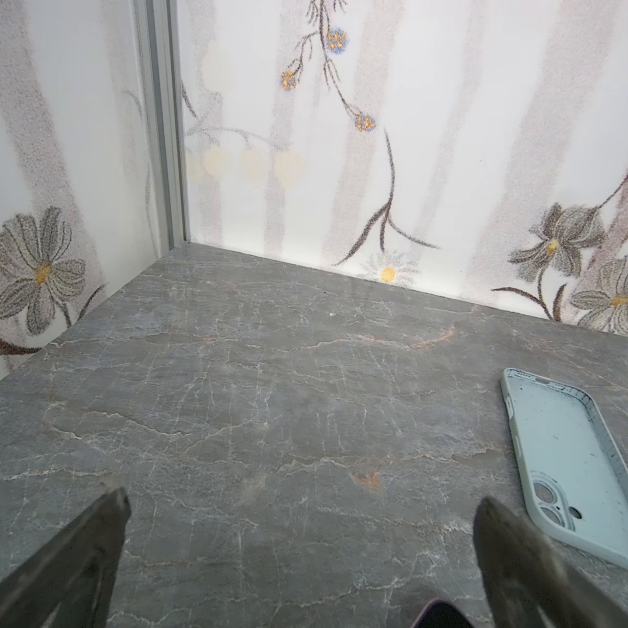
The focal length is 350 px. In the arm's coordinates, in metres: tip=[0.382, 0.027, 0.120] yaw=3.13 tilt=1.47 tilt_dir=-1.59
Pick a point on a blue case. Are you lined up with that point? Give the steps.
Blue case: at (577, 467)
Going straight down, the gripper lands: below the picture
Offset right in the picture: about 0.220 m
Offset up in the picture: about 0.106 m
Picture right, in the arm's axes = (cos(yaw), sin(yaw)) = (cos(3.13), sin(3.13)) = (-1.000, 0.012)
Picture up, in the arm's axes = (-sin(yaw), cos(yaw)) = (-0.012, -1.000)
Move = offset right * picture right + offset up * picture up = 0.220 * (-1.000, 0.012) + 0.106 * (-0.012, -1.000) = (-0.221, -0.103) m
Goal = tip + move = (0.382, 0.027) + (-0.221, -0.103) = (0.161, -0.076) m
Length of the move = sqrt((-0.221)^2 + (-0.103)^2) = 0.244 m
Lined up (within 0.02 m)? 0.244 >= 0.02, so no
